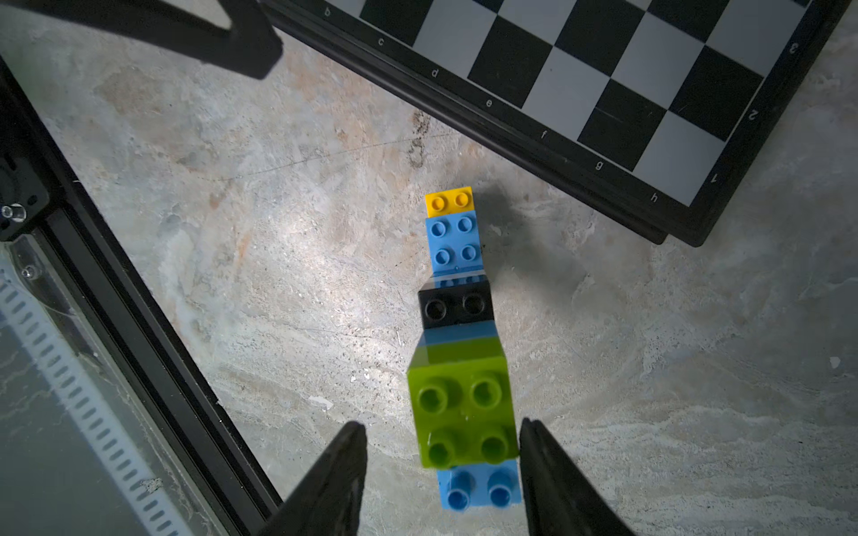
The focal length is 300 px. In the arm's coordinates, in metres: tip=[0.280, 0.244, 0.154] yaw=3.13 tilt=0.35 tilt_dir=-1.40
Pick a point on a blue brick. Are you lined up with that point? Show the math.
Blue brick: pixel (451, 231)
Going straight down, the gripper lands at: (439, 436)
Offset right in the image ≈ 0.001 m
Offset up in the image ≈ 0.059 m
Image right, in the arm's axes = (cos(yaw), sin(yaw)) = (cos(3.13), sin(3.13)) = (-1.000, 0.012)
Image up, in the arm's axes = (-sin(yaw), cos(yaw)) = (-0.012, -1.000)
Move = offset right × image right + offset up × image up = 0.001 × (-1.000, 0.012) + 0.059 × (-0.012, -1.000) = (-0.002, -0.059) m
Goal = tip + move = (0.280, 0.244) + (-0.002, -0.059) = (0.278, 0.185) m
Length of the move = √((-0.002)² + (-0.059)²) = 0.059 m
Lined up (within 0.02 m)? 0.059 ≥ 0.02, so no
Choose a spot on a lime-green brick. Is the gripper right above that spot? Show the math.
Lime-green brick: pixel (457, 373)
Going straight down, the gripper lands at: (439, 436)
Offset right in the image ≈ 0.006 m
Offset up in the image ≈ 0.020 m
Image right, in the arm's axes = (cos(yaw), sin(yaw)) = (cos(3.13), sin(3.13)) = (-1.000, 0.012)
Image up, in the arm's axes = (-sin(yaw), cos(yaw)) = (-0.012, -1.000)
Move = offset right × image right + offset up × image up = 0.006 × (-1.000, 0.012) + 0.020 × (-0.012, -1.000) = (-0.006, -0.020) m
Goal = tip + move = (0.280, 0.244) + (-0.006, -0.020) = (0.274, 0.224) m
Length of the move = √((-0.006)² + (-0.020)²) = 0.021 m
Lined up (within 0.02 m)? 0.021 ≥ 0.02, so no
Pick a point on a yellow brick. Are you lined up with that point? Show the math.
Yellow brick: pixel (451, 202)
Going straight down, the gripper lands at: (439, 436)
Offset right in the image ≈ 0.000 m
Offset up in the image ≈ 0.075 m
Image right, in the arm's axes = (cos(yaw), sin(yaw)) = (cos(3.13), sin(3.13)) = (-1.000, 0.012)
Image up, in the arm's axes = (-sin(yaw), cos(yaw)) = (-0.012, -1.000)
Move = offset right × image right + offset up × image up = 0.000 × (-1.000, 0.012) + 0.075 × (-0.012, -1.000) = (-0.001, -0.075) m
Goal = tip + move = (0.280, 0.244) + (-0.001, -0.075) = (0.279, 0.169) m
Length of the move = √((-0.001)² + (-0.075)²) = 0.075 m
Lined up (within 0.02 m)? 0.075 ≥ 0.02, so no
